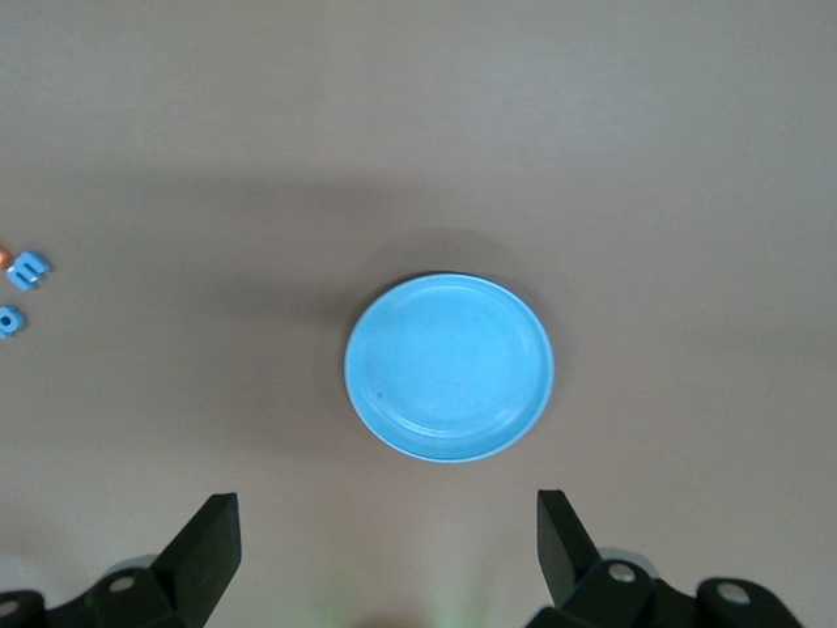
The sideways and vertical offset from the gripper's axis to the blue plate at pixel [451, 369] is 1.7 inches right and 1.3 inches down.
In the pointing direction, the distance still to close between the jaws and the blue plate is 13.3 inches.
